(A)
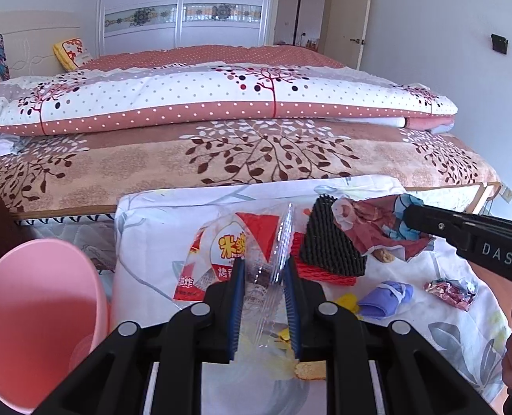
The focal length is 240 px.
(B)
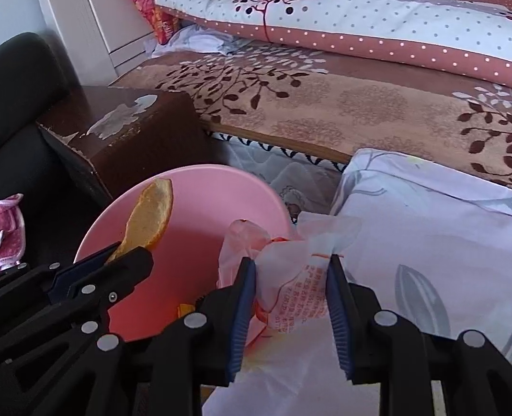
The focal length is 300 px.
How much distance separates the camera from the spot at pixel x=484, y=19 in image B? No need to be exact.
1 ft
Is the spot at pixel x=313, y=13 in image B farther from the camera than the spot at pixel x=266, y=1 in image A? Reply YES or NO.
NO
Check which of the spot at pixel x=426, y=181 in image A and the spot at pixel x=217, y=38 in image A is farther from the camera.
the spot at pixel x=217, y=38 in image A
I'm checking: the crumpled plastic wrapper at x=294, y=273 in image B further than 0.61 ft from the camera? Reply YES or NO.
NO
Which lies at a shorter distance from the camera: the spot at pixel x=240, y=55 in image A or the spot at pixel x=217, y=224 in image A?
the spot at pixel x=217, y=224 in image A
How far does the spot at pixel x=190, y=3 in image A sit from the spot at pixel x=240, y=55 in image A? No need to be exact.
4 ft
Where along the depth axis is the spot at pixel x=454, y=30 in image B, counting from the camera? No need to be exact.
1 ft
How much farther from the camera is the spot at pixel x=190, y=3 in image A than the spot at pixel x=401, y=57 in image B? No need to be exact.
4 ft
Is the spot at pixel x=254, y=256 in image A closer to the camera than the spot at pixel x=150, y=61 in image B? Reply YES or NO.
YES
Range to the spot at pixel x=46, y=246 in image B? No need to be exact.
2 ft
